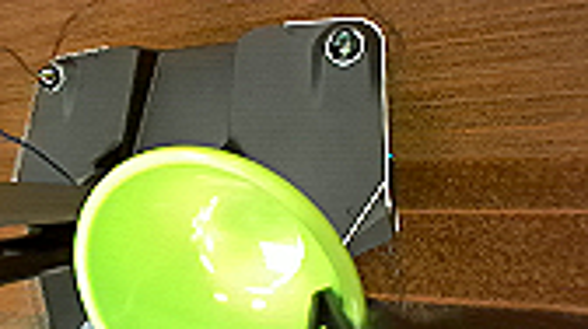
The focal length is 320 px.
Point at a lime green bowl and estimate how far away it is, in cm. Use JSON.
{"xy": [208, 250], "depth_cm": 15.6}
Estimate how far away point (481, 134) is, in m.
0.648
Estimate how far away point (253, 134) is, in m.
0.463
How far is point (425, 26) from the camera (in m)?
0.694
